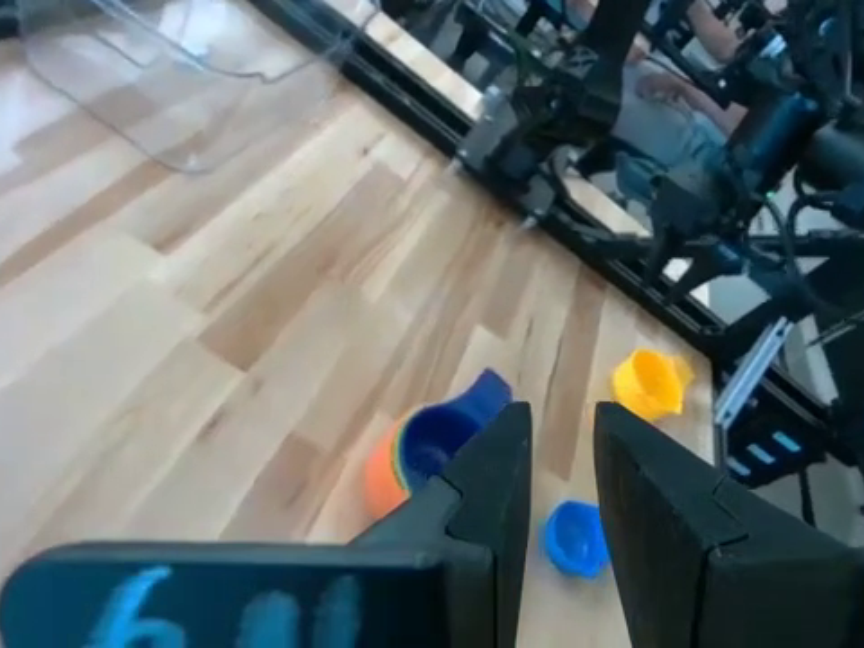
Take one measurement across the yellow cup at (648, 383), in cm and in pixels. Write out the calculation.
True span ≈ 7.7 cm
Opposite edges: (615, 373), (683, 395)
Apparent span = sqrt((683 - 615)^2 + (395 - 373)^2) = 71 px
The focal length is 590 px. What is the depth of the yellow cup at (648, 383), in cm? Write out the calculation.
Distance from the camera = focal length * true span / apparent span = 590 * 7.7 / 71 = 64.0 cm
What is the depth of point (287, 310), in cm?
43.4
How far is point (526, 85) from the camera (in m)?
0.63
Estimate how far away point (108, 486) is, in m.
0.31
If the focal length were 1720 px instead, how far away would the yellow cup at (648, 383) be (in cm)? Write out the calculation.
Distance from the camera = focal length * true span / apparent span = 1720 * 7.7 / 71 = 186.5 cm
